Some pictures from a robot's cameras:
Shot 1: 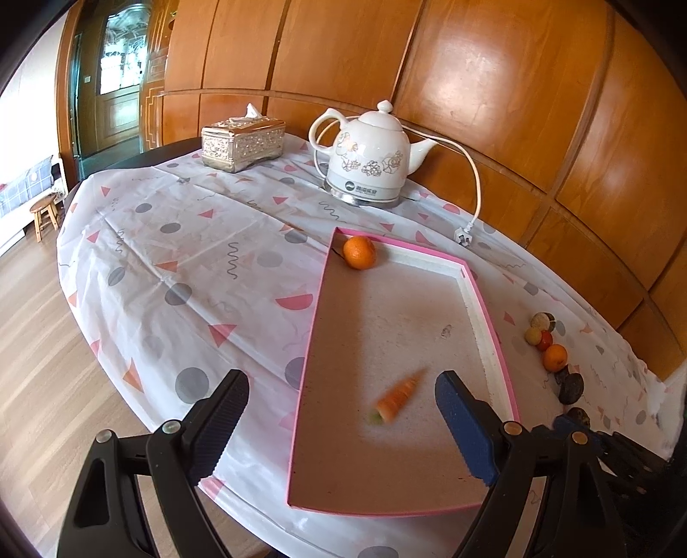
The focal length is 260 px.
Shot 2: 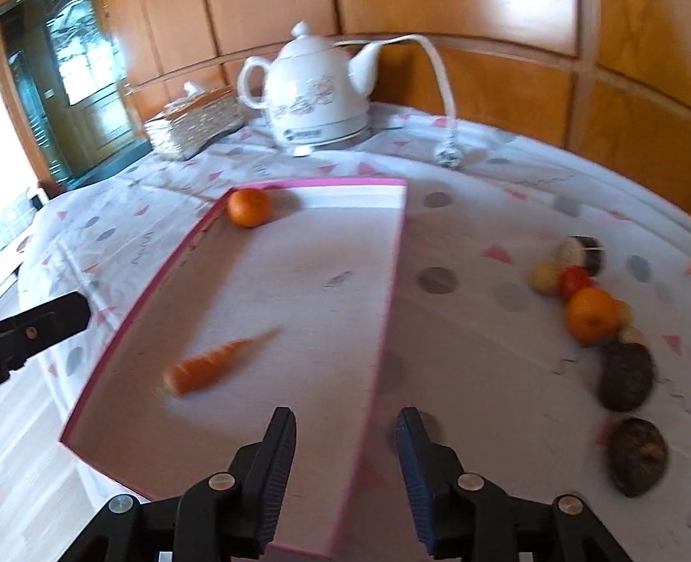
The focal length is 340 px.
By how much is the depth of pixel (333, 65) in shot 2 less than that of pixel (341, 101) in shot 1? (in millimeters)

102

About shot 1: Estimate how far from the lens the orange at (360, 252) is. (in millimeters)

293

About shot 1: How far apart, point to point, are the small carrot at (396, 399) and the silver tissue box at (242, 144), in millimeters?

521

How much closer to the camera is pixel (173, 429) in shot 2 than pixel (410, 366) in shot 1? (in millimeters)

51

